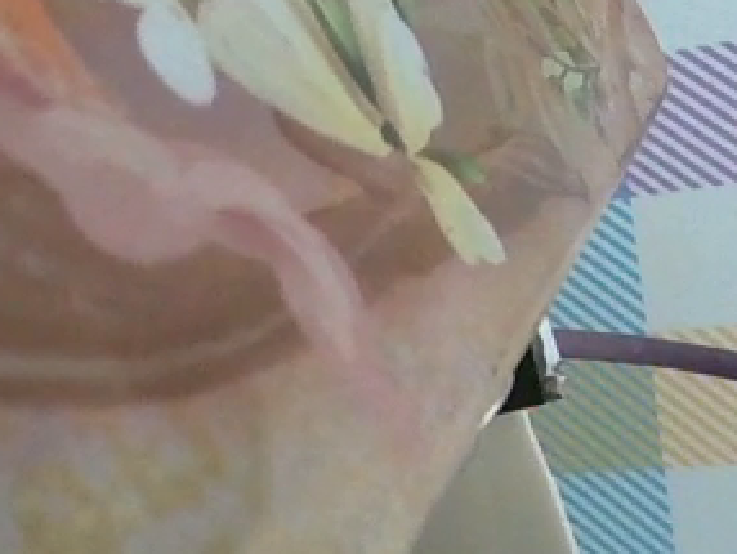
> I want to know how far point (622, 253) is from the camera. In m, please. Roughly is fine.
Roughly 0.68 m.
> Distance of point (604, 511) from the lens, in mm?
Estimated at 689 mm.
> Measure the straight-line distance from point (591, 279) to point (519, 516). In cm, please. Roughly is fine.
Best guess: 50 cm.
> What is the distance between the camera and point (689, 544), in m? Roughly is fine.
Somewhere near 0.68 m.
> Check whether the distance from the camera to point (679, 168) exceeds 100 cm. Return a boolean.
False
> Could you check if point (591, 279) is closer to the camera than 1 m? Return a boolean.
True
